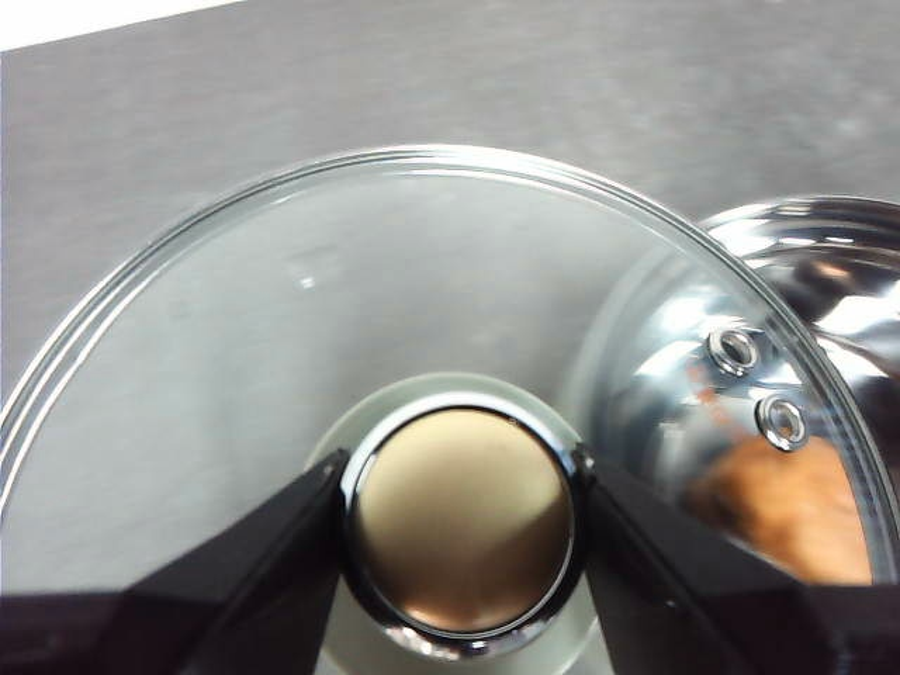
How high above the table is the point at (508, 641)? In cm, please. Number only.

26.3

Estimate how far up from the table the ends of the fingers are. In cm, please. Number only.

24.4

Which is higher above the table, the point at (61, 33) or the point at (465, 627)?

point at (465, 627)

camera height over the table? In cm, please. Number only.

37.5

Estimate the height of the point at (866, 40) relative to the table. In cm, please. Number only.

0.0

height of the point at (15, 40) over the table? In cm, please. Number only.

2.3

